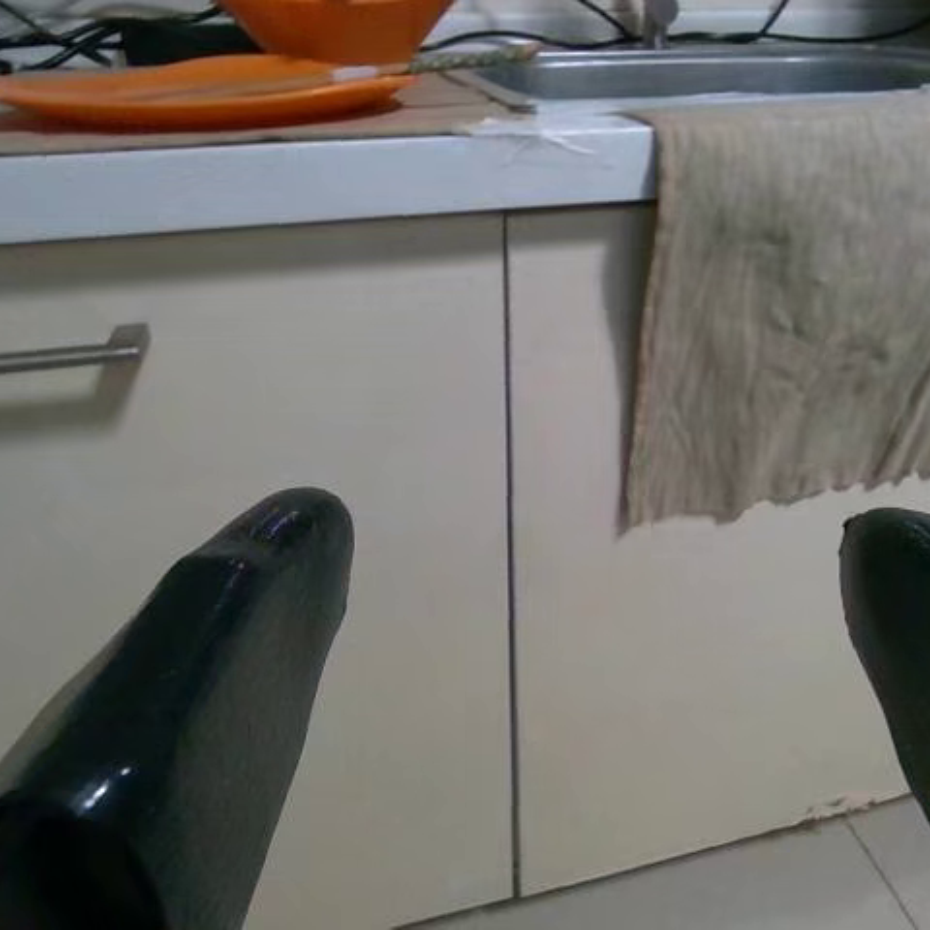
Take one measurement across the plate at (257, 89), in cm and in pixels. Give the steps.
Physical span: about 19.4 cm
Edges: (14, 106), (412, 79)
Span in the image = sqrt((412 - 14)^2 + (106 - 79)^2) = 399 px
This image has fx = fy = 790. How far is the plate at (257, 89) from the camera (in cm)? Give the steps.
Distance = focal length * physical span / span in the image = 790 * 19.4 / 399 = 38.4 cm
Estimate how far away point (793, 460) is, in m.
0.542
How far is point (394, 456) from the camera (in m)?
0.472
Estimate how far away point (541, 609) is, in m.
0.571
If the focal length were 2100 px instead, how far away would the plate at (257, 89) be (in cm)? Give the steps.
Distance = focal length * physical span / span in the image = 2100 * 19.4 / 399 = 102.1 cm
